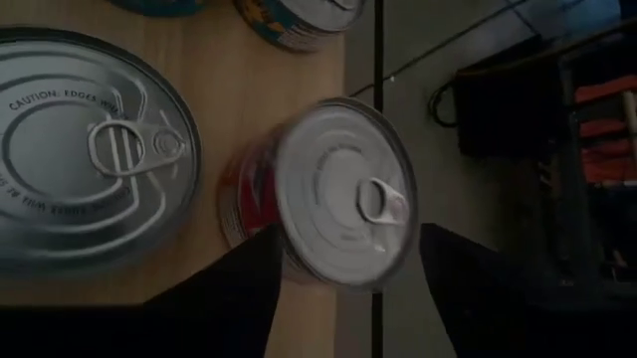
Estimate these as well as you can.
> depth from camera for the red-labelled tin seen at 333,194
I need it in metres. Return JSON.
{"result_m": 0.131}
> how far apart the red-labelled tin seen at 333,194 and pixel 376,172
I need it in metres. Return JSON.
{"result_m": 0.026}
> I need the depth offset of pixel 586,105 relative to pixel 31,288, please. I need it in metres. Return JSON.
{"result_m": 2.147}
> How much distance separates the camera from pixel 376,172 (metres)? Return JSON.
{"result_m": 0.146}
